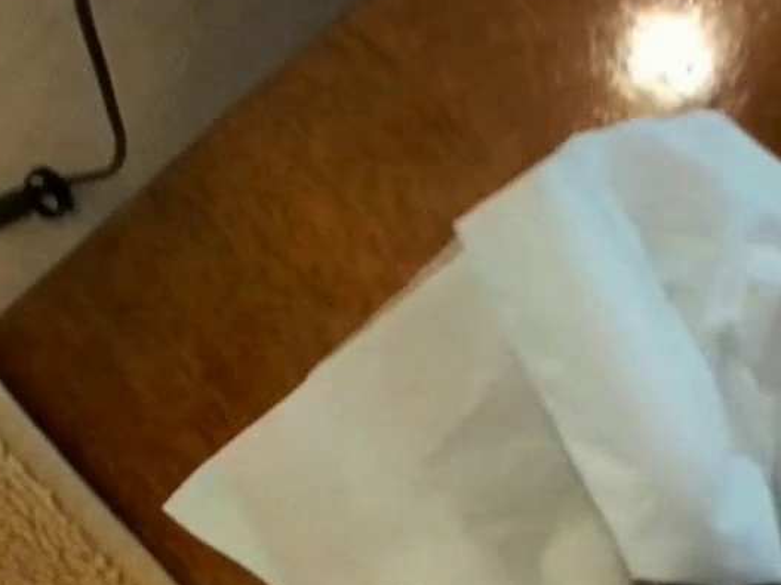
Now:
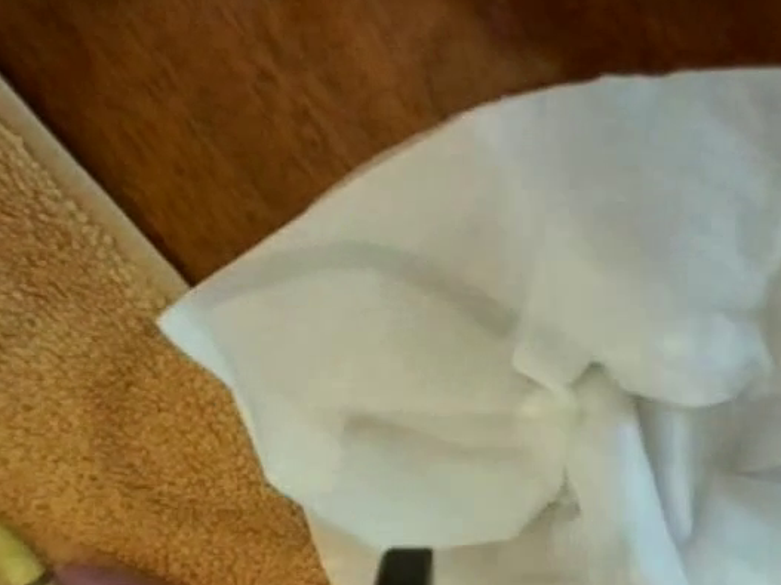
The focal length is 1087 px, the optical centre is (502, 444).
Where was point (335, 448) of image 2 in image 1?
out of view
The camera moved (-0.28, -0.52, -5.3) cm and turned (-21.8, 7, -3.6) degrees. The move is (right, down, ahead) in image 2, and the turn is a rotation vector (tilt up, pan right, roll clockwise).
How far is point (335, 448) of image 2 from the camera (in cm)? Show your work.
Match in image 1: out of view, so can't triangulate
Depth ~ 21.9 cm
